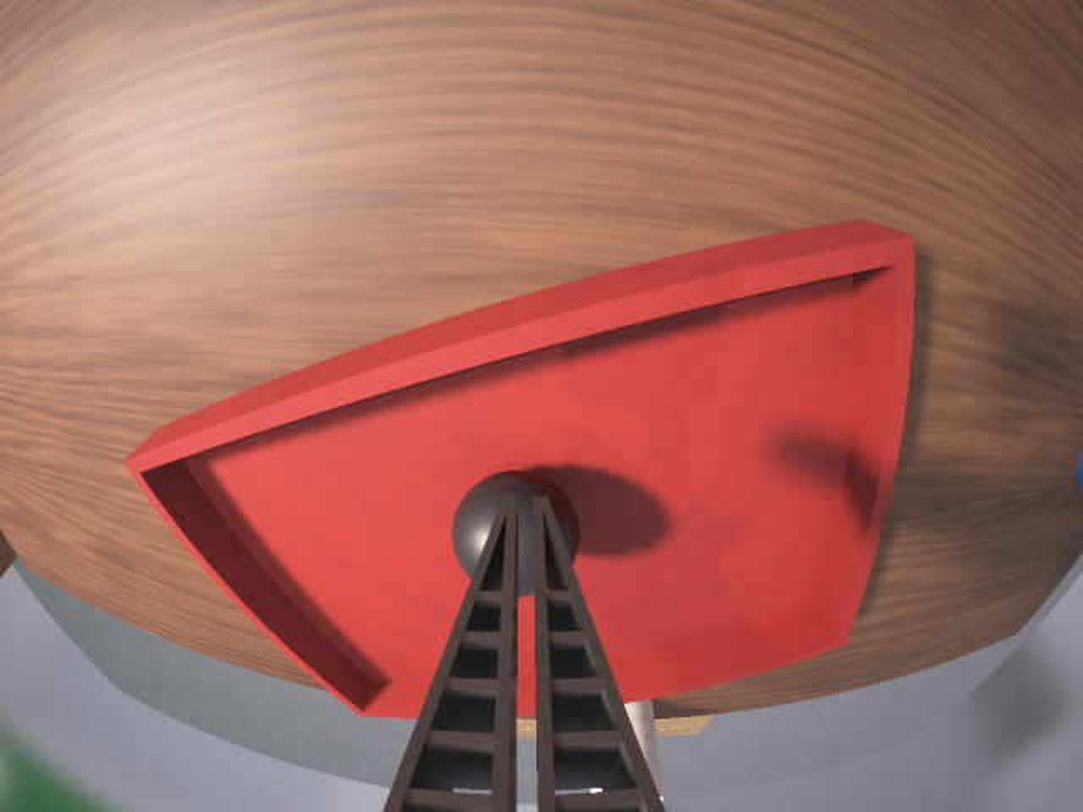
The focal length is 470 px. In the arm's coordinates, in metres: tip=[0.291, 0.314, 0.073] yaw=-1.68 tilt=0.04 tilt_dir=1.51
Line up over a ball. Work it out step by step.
Ball: at (483, 513)
Where the gripper would land: (536, 366)
Offset right in the image ≈ -0.015 m
Offset up in the image ≈ -0.034 m
Image right, in the arm's axes = (cos(yaw), sin(yaw)) = (cos(-1.68), sin(-1.68)) = (-0.109, -0.994)
Image up, in the arm's axes = (-sin(yaw), cos(yaw)) = (0.994, -0.109)
Move = offset right × image right + offset up × image up = -0.015 × (-0.109, -0.994) + (-0.034) × (0.994, -0.109) = (-0.032, 0.019) m
Goal = tip + move = (0.291, 0.314) + (-0.032, 0.019) = (0.259, 0.333) m
Length of the move = √((-0.032)² + 0.019²) = 0.037 m
Lined up before moving (within 0.02 m)? 0.037 ≥ 0.02, so no
